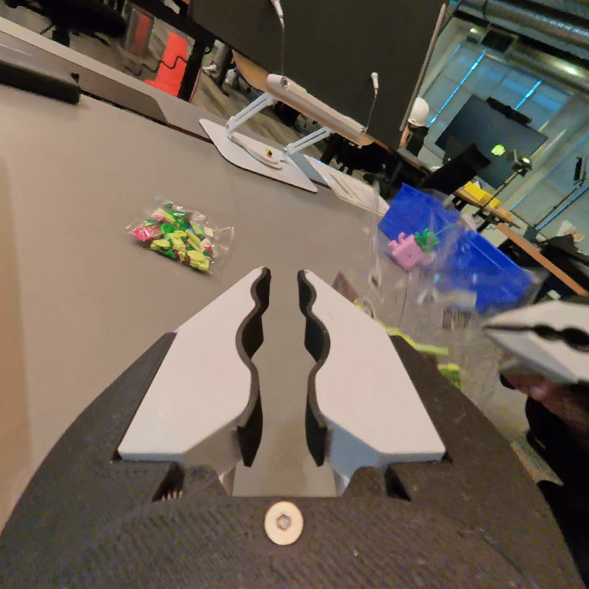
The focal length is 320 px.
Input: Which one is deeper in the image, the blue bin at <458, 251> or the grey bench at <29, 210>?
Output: blue bin
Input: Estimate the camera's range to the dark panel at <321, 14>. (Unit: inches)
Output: 18.6
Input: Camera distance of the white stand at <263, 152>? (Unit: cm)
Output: 64.3
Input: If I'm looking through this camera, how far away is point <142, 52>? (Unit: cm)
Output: 325.3
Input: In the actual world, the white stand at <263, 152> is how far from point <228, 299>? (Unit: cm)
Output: 60.3
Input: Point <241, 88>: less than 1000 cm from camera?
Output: Yes.
